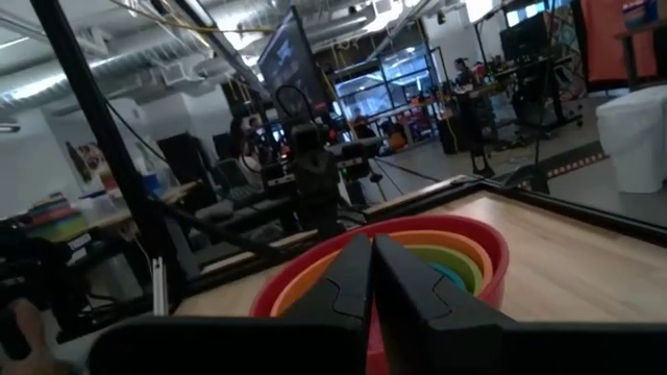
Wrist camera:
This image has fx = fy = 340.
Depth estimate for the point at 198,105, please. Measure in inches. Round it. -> Estimated at 189 in.
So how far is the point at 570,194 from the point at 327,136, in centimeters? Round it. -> About 256 cm apart.
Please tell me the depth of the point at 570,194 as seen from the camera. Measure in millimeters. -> I'd say 2510 mm.
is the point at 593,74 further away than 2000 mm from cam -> yes
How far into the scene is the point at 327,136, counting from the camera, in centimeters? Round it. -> Somewhere near 66 cm.
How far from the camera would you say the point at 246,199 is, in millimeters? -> Approximately 1228 mm.
